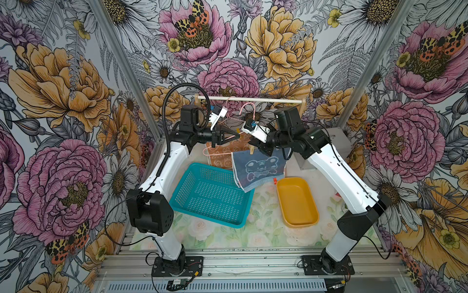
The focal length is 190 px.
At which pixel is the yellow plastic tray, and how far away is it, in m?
(297, 203), 0.915 m
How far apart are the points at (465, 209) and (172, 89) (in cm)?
94.5
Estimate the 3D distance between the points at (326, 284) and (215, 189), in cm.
61.9
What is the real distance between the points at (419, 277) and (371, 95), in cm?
79.3
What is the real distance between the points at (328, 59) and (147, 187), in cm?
96.1
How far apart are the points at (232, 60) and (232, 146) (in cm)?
42.2
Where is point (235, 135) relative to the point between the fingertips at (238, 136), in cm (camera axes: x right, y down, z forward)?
-1.3, -0.3, -0.7
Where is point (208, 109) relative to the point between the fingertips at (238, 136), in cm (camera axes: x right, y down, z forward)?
-10.6, -8.9, -6.1
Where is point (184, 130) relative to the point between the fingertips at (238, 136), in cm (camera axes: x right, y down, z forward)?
-18.8, -1.5, -5.8
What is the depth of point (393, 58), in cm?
80.6
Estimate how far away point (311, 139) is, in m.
0.489
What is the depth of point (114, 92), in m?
0.842
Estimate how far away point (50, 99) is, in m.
0.552
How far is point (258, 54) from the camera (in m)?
0.885
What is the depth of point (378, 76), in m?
0.895
